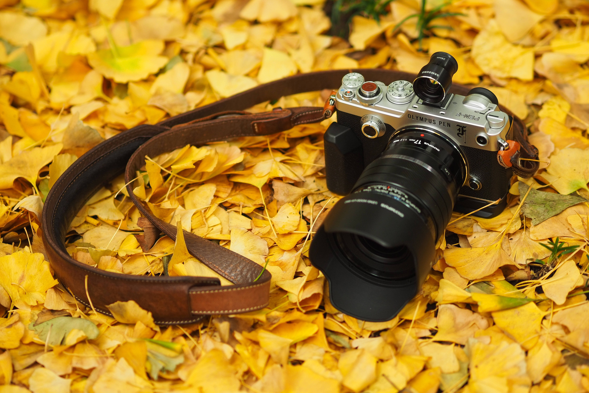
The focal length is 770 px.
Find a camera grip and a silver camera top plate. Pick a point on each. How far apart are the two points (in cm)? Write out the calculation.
Camera grip: pixel (342, 158), depth ≈ 53.9 cm
Silver camera top plate: pixel (442, 119), depth ≈ 49.7 cm
Difference across the image ≈ 6.6 cm
Depth difference = 53.9 − 49.7 = 4.2 cm
Total distance = √(difference across the image² + depth difference²) = √(6.6² + 4.2²) = 7.8 cm
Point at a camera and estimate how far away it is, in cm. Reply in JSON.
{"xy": [403, 181], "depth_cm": 47.2}
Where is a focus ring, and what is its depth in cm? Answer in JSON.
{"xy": [413, 186], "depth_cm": 47.1}
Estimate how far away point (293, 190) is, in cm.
56.4
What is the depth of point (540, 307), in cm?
49.1
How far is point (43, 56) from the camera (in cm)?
68.0
